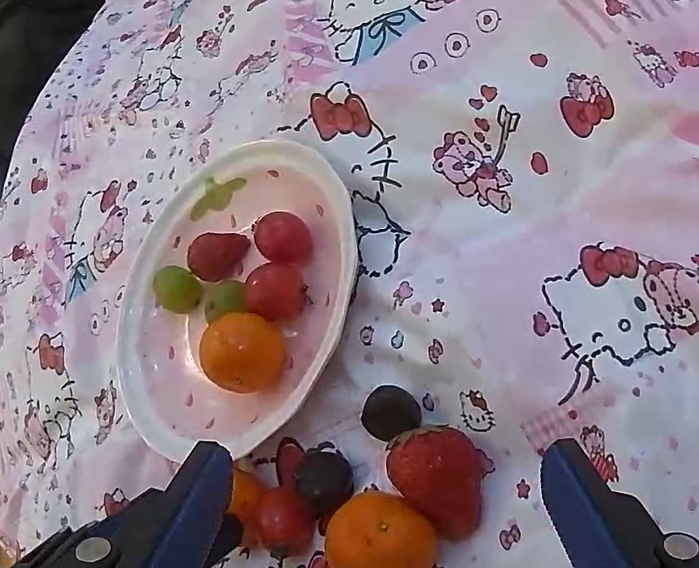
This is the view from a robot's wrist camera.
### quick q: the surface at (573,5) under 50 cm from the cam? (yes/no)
Yes

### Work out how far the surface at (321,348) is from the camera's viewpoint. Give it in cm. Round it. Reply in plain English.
In this image, the depth of the surface at (321,348) is roughly 23 cm.

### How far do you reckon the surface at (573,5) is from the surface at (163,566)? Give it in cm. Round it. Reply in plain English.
distance from the surface at (573,5) to the surface at (163,566) is roughly 27 cm

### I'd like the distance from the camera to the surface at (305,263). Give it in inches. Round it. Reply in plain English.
The surface at (305,263) appears at a camera distance of 11 in.

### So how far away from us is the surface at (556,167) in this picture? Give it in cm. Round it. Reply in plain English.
Along the camera's viewing axis, the surface at (556,167) is 20 cm out.

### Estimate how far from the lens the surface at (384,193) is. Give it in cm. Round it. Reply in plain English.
The surface at (384,193) sits 26 cm from the camera.

